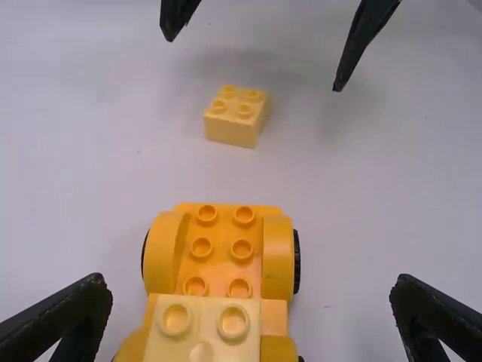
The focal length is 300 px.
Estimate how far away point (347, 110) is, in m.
0.209
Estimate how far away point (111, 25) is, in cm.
29.6
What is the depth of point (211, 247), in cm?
11.3
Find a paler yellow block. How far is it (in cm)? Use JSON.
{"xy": [236, 115], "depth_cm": 17.3}
